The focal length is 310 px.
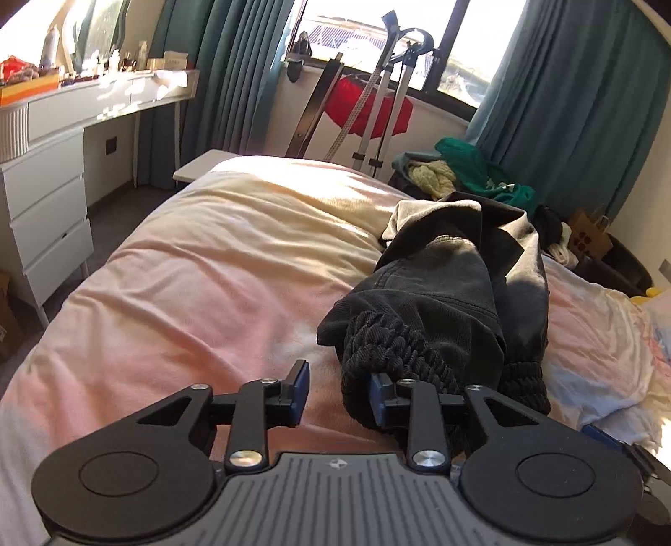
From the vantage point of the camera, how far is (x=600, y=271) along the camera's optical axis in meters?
1.042

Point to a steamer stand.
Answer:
(386,105)

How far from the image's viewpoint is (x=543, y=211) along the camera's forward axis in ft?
4.182

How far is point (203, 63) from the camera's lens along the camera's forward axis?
1272 millimetres

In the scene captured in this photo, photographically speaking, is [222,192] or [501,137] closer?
[222,192]

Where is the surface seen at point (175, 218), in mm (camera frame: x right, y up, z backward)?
(-212, 96, -367)

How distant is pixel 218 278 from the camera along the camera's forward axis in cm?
29.7

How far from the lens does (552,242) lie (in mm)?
1245

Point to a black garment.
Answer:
(444, 289)

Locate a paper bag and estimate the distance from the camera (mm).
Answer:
(586, 236), 1413 mm

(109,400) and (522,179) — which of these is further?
(522,179)

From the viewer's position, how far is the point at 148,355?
0.210 metres

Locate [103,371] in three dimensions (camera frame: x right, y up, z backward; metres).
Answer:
(-0.181, -0.062, -0.188)

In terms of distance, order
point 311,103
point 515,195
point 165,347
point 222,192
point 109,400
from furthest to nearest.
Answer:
point 515,195
point 311,103
point 222,192
point 165,347
point 109,400

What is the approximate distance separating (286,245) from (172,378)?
223 mm

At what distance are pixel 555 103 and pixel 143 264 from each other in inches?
78.27

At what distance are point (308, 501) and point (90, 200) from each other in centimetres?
187.4

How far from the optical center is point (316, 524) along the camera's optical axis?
4.4 centimetres

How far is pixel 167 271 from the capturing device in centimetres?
28.2

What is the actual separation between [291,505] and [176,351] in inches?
8.22
